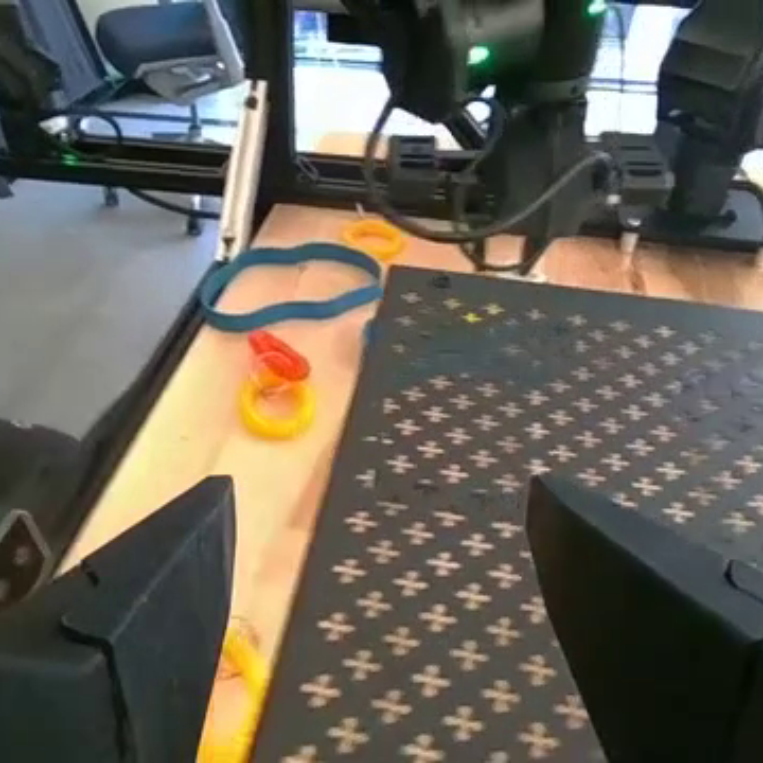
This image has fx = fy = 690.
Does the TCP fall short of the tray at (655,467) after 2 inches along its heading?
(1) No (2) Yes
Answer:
(2)
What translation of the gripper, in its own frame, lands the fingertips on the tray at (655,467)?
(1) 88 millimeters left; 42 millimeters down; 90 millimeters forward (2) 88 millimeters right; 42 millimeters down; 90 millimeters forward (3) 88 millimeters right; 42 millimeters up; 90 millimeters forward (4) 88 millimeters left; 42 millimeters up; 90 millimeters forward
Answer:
(2)
